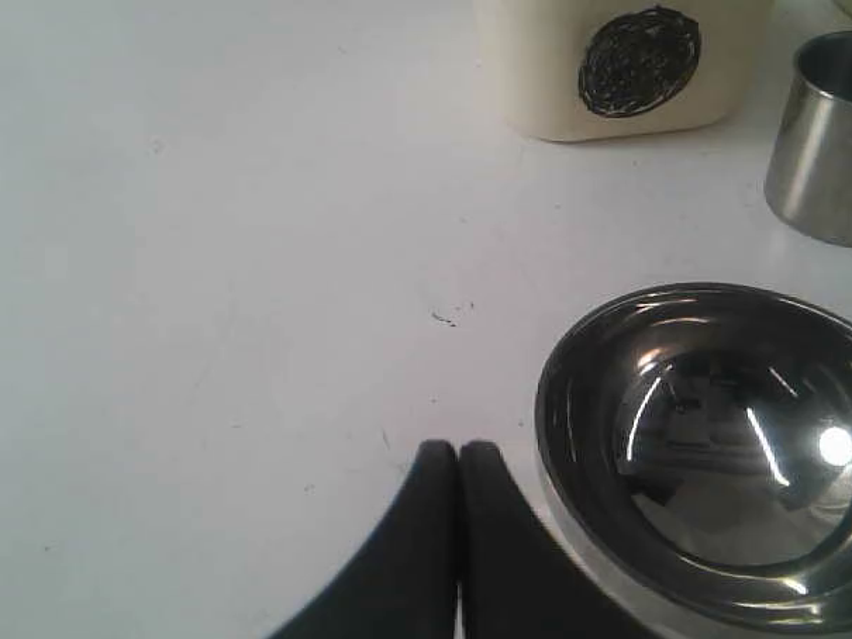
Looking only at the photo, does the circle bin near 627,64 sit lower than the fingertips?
No
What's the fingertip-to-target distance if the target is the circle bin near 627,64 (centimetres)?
Around 32.2 cm
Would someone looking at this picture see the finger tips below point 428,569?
No
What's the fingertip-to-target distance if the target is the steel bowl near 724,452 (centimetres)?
Around 15.7 cm
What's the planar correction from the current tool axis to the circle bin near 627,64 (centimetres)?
Right 9.6 cm, then up 6.2 cm
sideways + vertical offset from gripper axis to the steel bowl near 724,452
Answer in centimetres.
Right 9.5 cm, then down 6.1 cm
